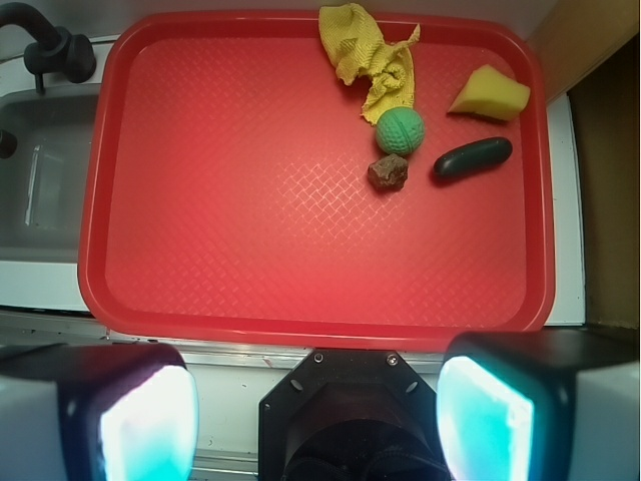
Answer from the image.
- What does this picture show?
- A red tray beside a sink, seen from above, with a few small objects on it including a yellow cloth, a green ball and a brown lump.
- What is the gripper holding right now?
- Nothing
- Measure pixel (291, 54) to the yellow cloth located at (369, 56), straight line.
- 7.8 cm
- distance camera pixel (573, 268)
- 28.9 cm
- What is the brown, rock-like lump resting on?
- The red tray
- Say how far pixel (315, 329) is from pixel (573, 268).
- 24.5 cm
- Could you work out the distance between pixel (273, 384) and pixel (392, 239)?
- 16.4 cm
